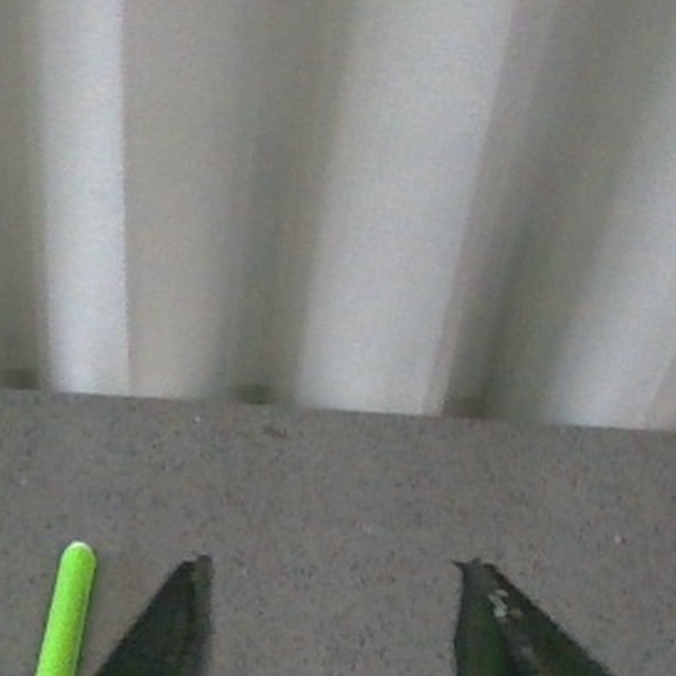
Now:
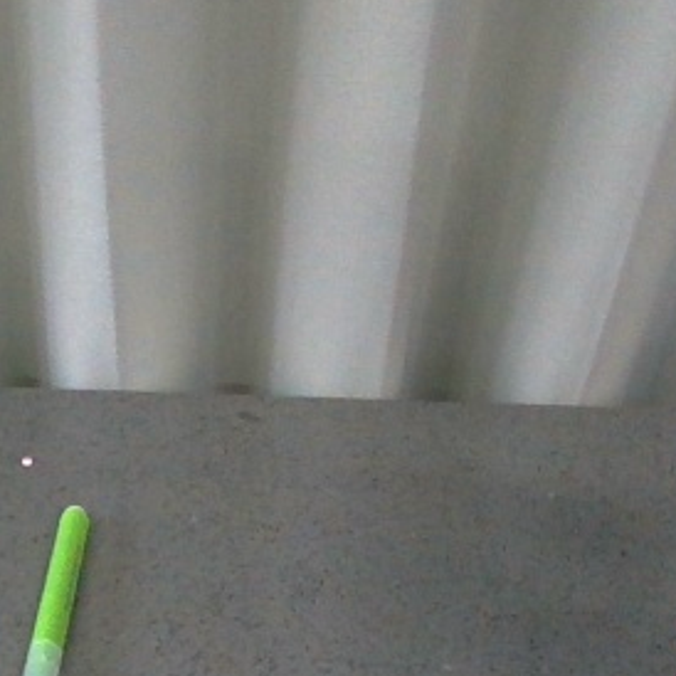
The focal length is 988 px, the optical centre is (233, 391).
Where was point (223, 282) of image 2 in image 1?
[251, 280]
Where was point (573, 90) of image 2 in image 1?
[668, 76]
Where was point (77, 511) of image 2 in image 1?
[82, 549]
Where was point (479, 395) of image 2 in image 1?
[529, 415]
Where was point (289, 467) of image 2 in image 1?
[322, 497]
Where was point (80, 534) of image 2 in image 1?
[85, 577]
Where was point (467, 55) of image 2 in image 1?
[549, 31]
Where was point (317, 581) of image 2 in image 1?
[357, 640]
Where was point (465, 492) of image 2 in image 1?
[520, 532]
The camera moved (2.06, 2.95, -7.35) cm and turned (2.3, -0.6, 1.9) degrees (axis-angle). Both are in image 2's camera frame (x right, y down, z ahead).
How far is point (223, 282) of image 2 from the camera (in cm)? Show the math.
Match in image 1: (251, 280)
Lens distortion: small
Without the rotation = (251, 280) rotated by (-2.3, 0.6, -1.9) degrees = (258, 319)
Disparity in y = 319 − 282 = 37 px
Pixels from centre = 319 − 391 = -72 px
Depth = (focal length × move down − pixels from centre × move ahead) ÷ disparity = (988 × 2.95 − (-72) × (-7.35)) ÷ 37 = (2914.6 − 529.2) ÷ 37 = 2385.4 ÷ 37 = 64.5 cm
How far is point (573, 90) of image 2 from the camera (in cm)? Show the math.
Match in image 1: (668, 76)
Lens distortion: small
Without the rotation = (668, 76) rotated by (-2.3, 0.6, -1.9) degrees = (665, 104)
Disparity in x = 665 − 573 = 92 px
Pixels from centre = 665 − 233 = 432 px
Depth = (focal length × move right − pixels from centre × move ahead) ÷ disparity = (988 × 2.06 − 432 × (-7.35)) ÷ 92 = (2035.28 − (-3175.2)) ÷ 92 = 5210.48 ÷ 92 = 56.6 cm
